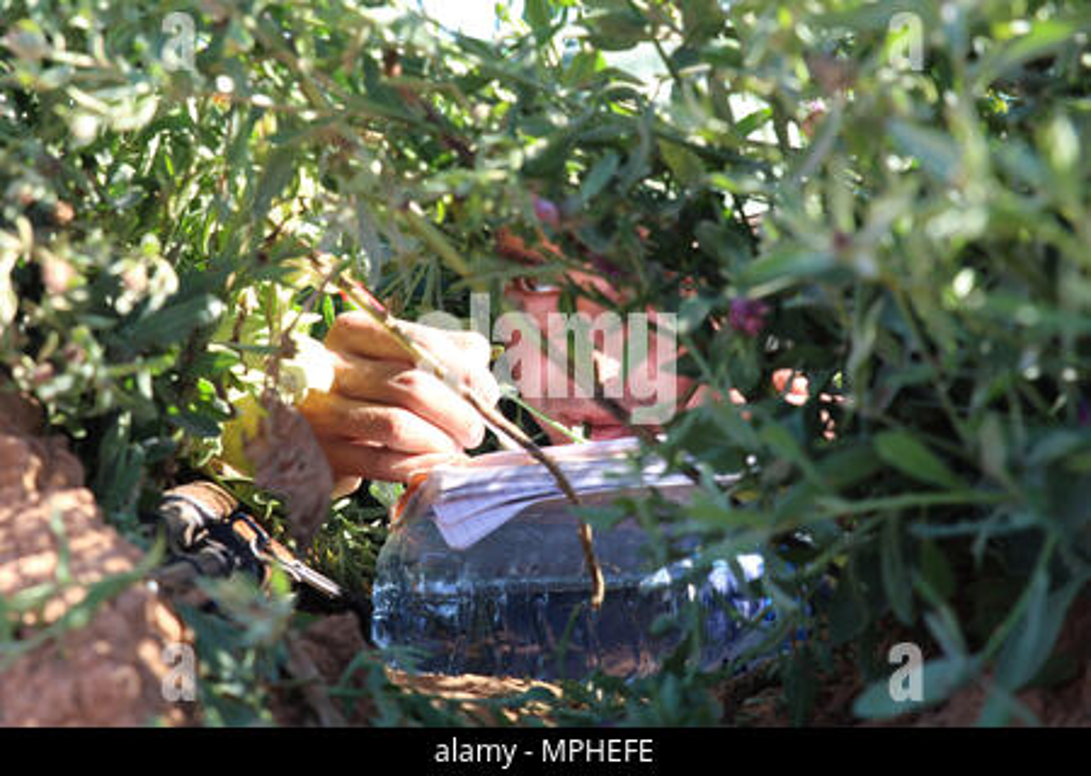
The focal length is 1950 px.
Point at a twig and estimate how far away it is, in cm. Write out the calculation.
Position in the image: (488, 418)
Edge pixels: (345, 280), (604, 597)
Span in pixels = sqrt((604 - 345)^2 + (597 - 280)^2) = 409 px
Real span: about 17.5 cm
Depth = focal length * real span / span in pixels = 1950 * 17.5 / 409 = 83.4 cm
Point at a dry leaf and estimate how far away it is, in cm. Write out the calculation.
Position in the image: (292, 466)
Edge pixels: (267, 391), (313, 534)
Span in pixels = sqrt((313 - 267)^2 + (534 - 391)^2) = 150 px
Real span: about 6.2 cm
Depth = focal length * real span / span in pixels = 1950 * 6.2 / 150 = 80.6 cm
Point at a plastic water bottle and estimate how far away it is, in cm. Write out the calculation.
Position in the image: (546, 600)
Edge pixels: (377, 595), (769, 619)
Span in pixels = sqrt((769 - 377)^2 + (619 - 595)^2) = 393 px
Real span: about 22.4 cm
Depth = focal length * real span / span in pixels = 1950 * 22.4 / 393 = 111.1 cm
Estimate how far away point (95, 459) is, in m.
0.85
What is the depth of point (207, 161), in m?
0.94
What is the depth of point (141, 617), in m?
0.77
